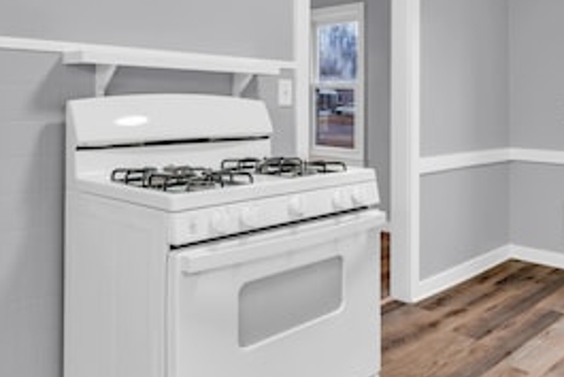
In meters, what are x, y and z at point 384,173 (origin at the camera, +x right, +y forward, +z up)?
(0.96, 5.20, 0.15)

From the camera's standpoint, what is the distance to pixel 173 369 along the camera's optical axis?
1.60 meters

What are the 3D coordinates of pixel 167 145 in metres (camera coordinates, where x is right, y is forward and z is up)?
(-0.40, 2.16, 0.17)

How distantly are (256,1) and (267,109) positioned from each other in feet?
1.60

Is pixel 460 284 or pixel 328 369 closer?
pixel 328 369

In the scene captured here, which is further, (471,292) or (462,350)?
(471,292)

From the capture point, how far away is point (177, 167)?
204 centimetres

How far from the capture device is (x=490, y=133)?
391cm

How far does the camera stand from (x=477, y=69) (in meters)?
3.75

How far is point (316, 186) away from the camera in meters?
1.85

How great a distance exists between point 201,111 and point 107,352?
875 mm

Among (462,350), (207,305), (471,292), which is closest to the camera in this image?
(207,305)

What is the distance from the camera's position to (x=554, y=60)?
374 cm

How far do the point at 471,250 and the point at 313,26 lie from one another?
9.34 feet

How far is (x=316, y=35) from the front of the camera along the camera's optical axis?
5623 mm

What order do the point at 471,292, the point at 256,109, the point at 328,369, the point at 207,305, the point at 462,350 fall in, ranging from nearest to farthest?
the point at 207,305, the point at 328,369, the point at 256,109, the point at 462,350, the point at 471,292

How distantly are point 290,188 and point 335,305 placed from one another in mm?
440

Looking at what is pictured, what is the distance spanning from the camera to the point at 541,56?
12.5 feet

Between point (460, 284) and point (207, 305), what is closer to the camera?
point (207, 305)

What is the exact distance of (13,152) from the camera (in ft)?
6.46

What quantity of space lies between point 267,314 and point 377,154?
361 centimetres

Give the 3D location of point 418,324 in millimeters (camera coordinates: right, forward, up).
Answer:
(760, 3176, -722)

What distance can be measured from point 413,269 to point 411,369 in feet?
2.84
